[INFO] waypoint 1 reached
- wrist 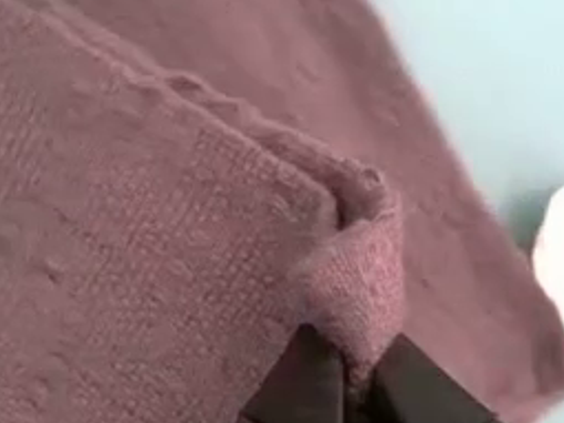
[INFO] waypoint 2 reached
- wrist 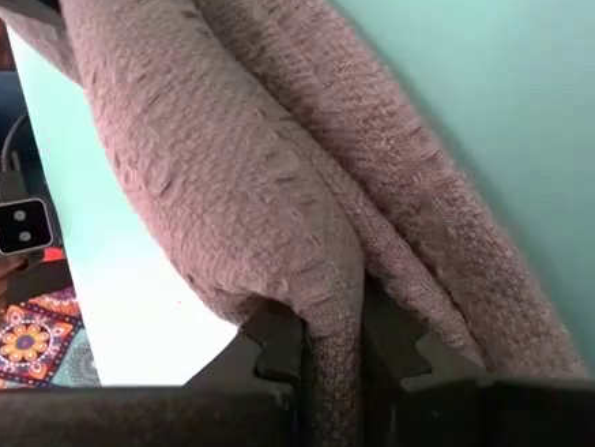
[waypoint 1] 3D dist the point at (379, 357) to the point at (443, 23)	20.0cm
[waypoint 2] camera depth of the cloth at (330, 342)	8.6cm
